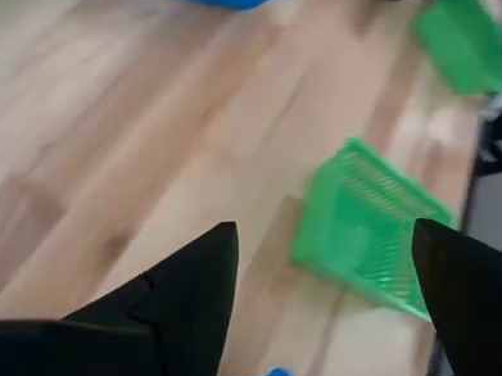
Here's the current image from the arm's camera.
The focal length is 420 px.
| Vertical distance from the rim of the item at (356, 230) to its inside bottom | 53 millimeters |
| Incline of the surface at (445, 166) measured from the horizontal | 0° |
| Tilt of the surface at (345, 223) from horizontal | 3° |
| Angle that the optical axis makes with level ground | 56° |
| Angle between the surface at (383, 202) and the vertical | 20° |
